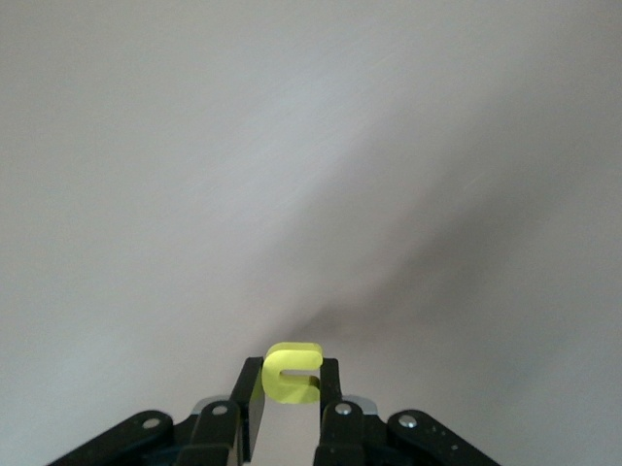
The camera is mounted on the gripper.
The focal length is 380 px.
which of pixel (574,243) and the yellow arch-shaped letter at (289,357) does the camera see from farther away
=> pixel (574,243)
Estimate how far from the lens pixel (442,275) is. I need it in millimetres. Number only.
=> 208
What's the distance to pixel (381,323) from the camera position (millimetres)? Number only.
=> 214
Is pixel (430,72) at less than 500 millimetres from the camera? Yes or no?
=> Yes
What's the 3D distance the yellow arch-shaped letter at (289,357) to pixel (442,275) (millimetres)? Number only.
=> 105
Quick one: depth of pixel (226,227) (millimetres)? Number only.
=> 213
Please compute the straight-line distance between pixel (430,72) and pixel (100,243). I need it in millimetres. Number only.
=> 207
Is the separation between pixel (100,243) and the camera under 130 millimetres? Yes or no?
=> No
